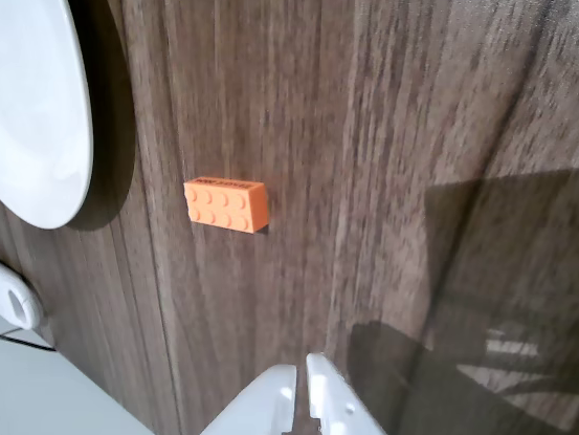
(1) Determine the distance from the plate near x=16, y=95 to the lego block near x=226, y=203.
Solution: 7.4 inches
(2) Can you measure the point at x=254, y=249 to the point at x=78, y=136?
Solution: 4.2 inches
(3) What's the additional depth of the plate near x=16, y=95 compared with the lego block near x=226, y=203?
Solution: 3.3 inches
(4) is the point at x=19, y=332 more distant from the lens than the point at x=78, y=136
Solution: Yes
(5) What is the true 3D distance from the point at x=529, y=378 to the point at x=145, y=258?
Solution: 7.3 inches
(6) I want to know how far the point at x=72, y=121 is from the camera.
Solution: 7.4 inches
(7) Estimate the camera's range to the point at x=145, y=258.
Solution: 8.2 inches
